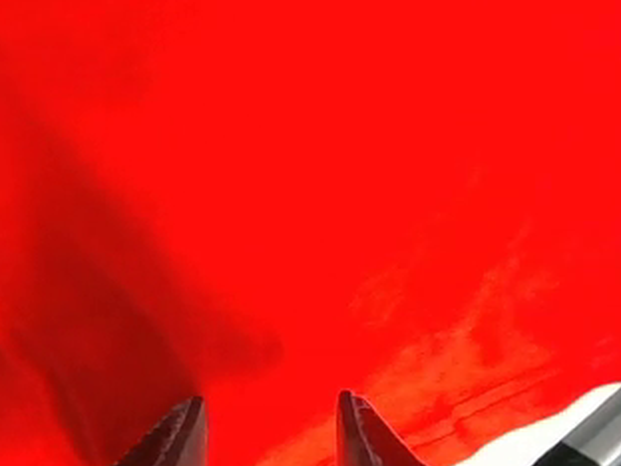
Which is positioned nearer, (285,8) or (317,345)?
(285,8)

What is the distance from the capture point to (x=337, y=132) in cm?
15.2

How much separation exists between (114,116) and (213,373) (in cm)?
5.5

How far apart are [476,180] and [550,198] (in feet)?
0.095

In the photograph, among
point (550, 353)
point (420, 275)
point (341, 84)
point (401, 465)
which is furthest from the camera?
point (550, 353)

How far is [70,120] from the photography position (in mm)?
122

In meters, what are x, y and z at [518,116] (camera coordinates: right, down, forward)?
(0.045, -0.025, 0.175)

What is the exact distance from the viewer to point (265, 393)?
0.161 meters

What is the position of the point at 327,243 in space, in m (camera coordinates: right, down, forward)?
(0.003, 0.002, 0.159)

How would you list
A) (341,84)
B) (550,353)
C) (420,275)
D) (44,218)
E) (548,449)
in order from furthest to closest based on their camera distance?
(548,449)
(550,353)
(420,275)
(341,84)
(44,218)

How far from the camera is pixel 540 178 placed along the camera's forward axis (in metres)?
0.189

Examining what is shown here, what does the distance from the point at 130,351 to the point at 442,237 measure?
2.94 inches

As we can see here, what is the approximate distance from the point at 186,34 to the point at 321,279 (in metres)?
0.057

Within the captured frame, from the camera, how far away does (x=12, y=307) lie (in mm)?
128

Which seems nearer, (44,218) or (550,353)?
(44,218)

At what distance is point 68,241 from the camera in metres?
0.130

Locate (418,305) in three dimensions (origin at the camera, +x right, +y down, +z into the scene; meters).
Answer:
(0.025, 0.017, 0.181)

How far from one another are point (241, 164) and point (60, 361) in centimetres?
4.8

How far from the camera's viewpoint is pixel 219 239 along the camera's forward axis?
14.4 centimetres

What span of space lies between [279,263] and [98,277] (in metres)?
0.036

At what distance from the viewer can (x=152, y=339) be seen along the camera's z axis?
0.477 ft

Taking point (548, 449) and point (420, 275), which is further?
point (548, 449)

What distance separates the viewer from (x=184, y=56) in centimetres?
13.0
